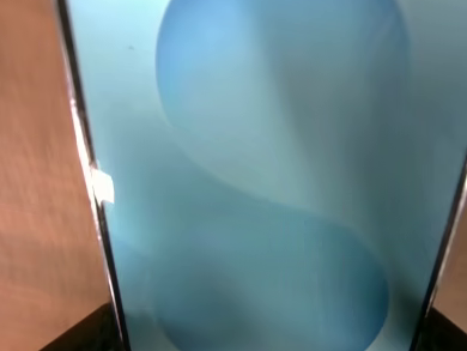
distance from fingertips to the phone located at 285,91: 0.061 m
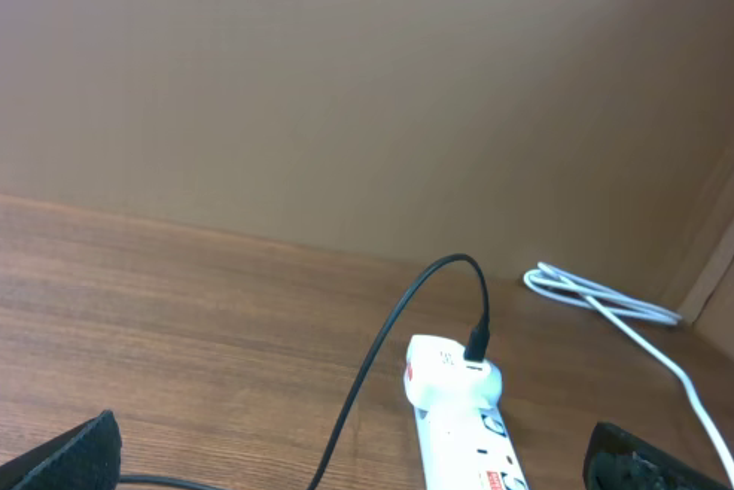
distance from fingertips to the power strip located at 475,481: 0.237 m
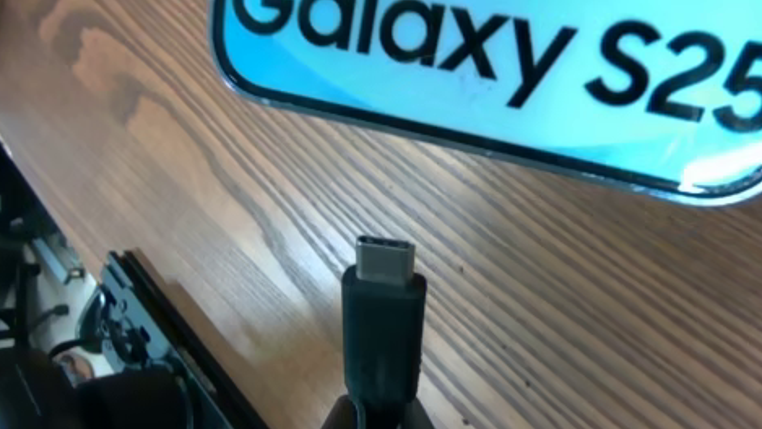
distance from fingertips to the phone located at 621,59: 0.071 m
